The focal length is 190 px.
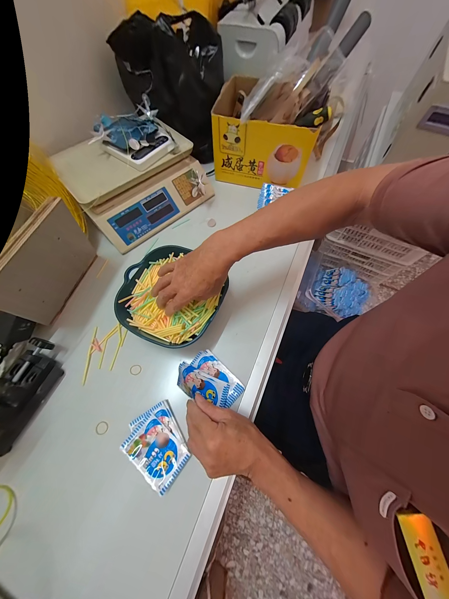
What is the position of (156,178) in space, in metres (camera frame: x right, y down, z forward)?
(-0.183, -0.322, 0.519)

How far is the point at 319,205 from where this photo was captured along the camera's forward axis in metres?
0.27

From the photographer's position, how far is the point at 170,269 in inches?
13.81

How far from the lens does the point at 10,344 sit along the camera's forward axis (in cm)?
38.6

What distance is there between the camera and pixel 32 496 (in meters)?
0.34

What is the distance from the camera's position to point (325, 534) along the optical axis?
0.766ft

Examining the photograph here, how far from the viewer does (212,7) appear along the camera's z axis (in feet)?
1.78

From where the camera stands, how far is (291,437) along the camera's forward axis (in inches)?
16.05

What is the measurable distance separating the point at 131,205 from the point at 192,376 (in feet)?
1.48

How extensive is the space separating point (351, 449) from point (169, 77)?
2.675 feet

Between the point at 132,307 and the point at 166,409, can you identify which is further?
the point at 132,307

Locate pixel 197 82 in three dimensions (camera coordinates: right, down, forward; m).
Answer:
(-0.068, -0.541, 0.484)

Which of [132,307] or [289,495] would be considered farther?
[132,307]

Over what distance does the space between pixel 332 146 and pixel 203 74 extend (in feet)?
1.74

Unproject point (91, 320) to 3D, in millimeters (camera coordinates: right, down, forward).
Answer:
(-315, 50, 462)

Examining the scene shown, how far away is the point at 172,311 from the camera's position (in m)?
0.35

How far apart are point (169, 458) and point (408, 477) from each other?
32.8 cm

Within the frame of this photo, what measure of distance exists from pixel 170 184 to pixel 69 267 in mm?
334

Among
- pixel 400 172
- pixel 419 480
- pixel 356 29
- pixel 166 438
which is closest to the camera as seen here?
pixel 419 480

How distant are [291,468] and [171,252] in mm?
437

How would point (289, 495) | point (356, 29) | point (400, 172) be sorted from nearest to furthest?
point (400, 172), point (289, 495), point (356, 29)

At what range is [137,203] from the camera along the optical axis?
0.51m

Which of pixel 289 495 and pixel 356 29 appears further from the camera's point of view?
pixel 356 29
